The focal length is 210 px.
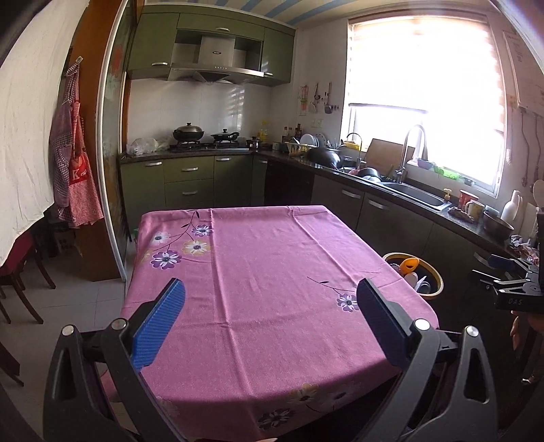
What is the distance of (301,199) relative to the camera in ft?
4.773

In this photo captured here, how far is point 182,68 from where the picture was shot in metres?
1.330

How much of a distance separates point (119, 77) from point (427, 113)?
2373 mm

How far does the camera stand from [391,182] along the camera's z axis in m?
1.147

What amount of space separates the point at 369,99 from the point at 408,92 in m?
0.378

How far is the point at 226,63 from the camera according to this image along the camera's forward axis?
1.615 m

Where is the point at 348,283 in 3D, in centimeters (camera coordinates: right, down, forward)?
(16.3, 12.5, 40.3)

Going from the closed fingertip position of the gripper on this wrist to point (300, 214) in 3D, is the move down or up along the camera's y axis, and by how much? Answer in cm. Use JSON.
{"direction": "up", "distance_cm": 6.3}

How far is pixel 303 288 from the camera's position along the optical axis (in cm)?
38.3

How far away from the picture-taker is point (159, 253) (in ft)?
1.432

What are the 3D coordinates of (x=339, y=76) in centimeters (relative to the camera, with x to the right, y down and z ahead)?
(64.1, -135.0, 150.3)

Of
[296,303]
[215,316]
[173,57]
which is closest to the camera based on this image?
[215,316]

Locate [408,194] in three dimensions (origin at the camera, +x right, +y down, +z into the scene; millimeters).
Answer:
(872, -180, 1109)

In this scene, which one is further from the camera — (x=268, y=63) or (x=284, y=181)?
(x=268, y=63)

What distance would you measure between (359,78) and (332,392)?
6.730 ft

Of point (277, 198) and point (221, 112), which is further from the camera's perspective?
point (221, 112)

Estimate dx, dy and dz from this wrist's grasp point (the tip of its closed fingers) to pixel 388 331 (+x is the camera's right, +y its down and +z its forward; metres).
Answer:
(0.051, 0.012, -0.060)

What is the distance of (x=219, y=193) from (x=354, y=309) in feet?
5.798

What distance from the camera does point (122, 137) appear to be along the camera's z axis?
149.2 centimetres

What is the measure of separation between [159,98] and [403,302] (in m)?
2.428

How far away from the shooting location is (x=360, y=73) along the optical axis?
137.7 centimetres

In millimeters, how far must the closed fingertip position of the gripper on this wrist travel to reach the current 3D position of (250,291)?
253

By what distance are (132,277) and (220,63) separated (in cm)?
210.0

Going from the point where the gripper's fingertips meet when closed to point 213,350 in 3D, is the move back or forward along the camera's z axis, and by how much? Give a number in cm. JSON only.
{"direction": "forward", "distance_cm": 11.3}

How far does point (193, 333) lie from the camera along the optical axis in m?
0.264

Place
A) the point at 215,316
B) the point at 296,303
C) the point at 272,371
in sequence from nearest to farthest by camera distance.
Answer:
the point at 272,371
the point at 215,316
the point at 296,303
